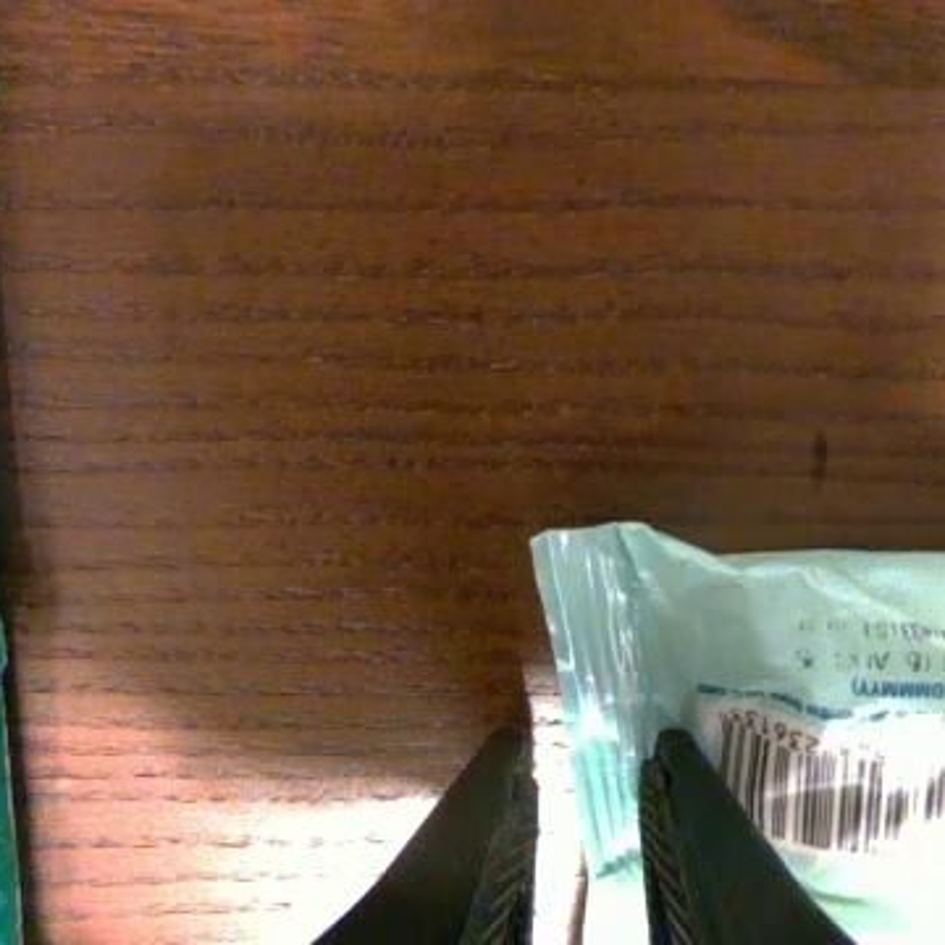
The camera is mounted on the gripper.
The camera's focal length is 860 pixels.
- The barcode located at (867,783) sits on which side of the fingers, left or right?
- right
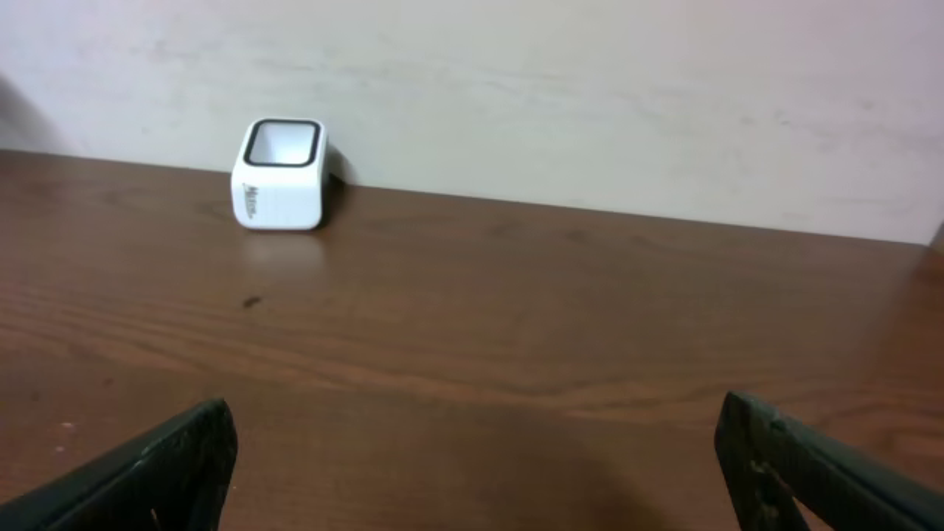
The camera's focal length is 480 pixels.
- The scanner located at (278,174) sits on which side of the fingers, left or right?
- left
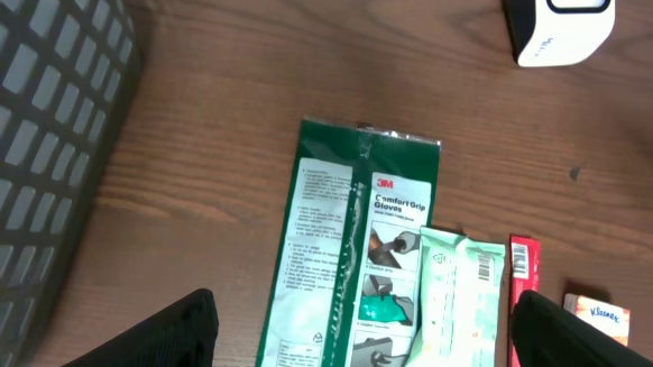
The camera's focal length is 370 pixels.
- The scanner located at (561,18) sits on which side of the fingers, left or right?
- right
